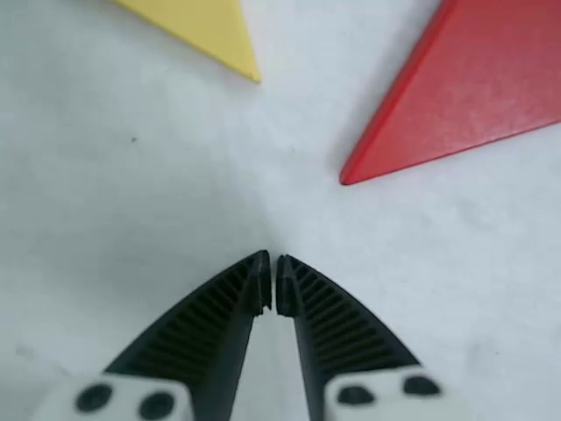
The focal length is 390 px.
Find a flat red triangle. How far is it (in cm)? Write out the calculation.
Position in the image: (456, 97)
Edge pixels: (429, 21), (467, 148)
Size in pixels = √((467 - 429)² + (148 - 21)²) = 133 px
Real size ≈ 3.3 cm
Depth = focal length · real size / size in pixels = 390 · 3.3 / 133 = 9.7 cm
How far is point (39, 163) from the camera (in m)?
0.111
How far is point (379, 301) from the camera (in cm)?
12.9
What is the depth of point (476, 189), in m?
0.115
